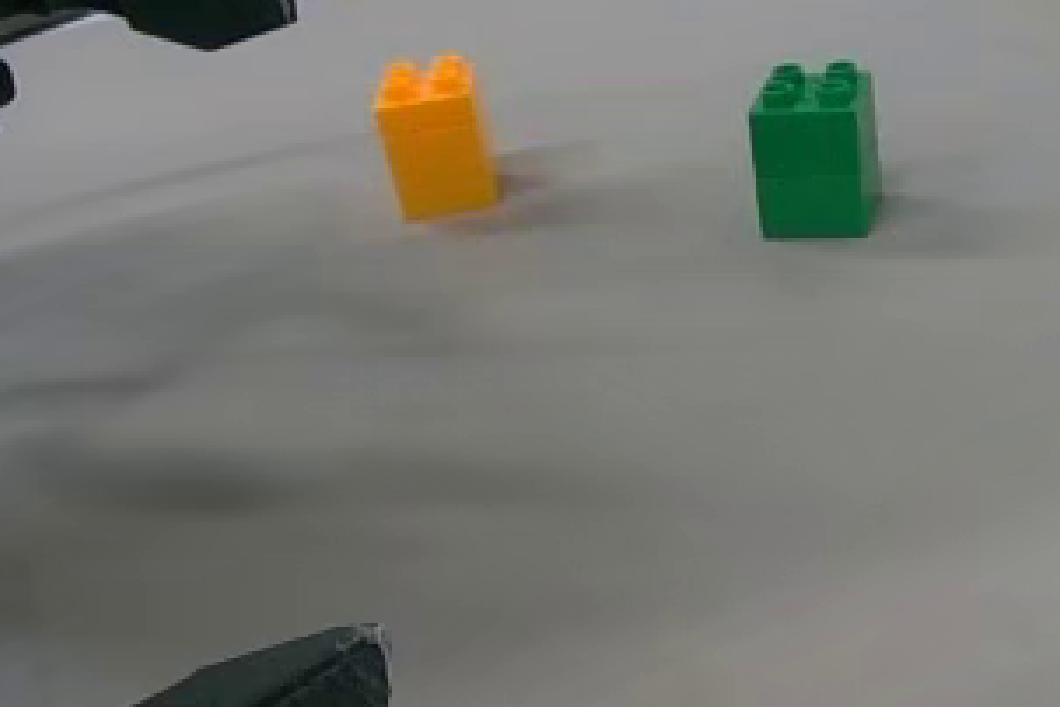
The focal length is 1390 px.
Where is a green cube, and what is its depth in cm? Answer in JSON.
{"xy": [820, 145], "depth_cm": 37.4}
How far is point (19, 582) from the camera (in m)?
0.301
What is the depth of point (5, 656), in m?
0.281
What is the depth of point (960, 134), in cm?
43.6
